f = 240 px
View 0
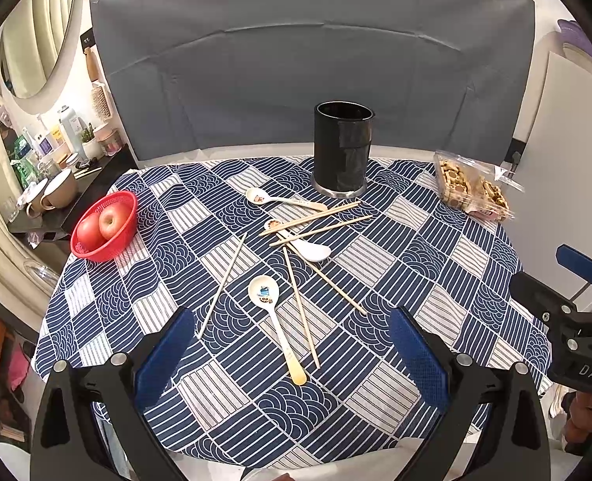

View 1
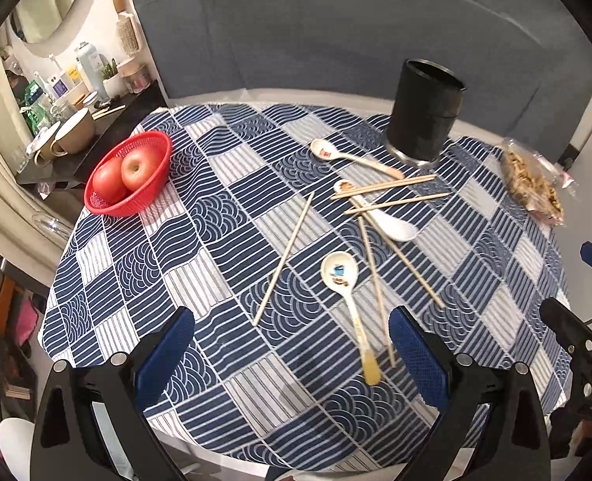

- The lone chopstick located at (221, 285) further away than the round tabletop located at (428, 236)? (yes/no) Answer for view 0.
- no
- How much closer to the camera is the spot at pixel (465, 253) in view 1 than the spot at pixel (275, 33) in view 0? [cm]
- 8.1 centimeters
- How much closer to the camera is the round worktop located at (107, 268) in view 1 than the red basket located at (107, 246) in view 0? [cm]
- 4.4 centimeters
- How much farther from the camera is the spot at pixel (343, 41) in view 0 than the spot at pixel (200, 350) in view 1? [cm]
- 13.5 centimeters
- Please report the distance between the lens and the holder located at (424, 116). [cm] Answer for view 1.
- around 27.8 centimeters
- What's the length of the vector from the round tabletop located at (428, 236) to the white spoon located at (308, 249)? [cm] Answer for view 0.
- around 22.1 centimeters
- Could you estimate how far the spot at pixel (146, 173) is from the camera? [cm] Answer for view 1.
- around 28.9 centimeters
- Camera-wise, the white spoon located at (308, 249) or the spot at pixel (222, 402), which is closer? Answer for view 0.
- the spot at pixel (222, 402)
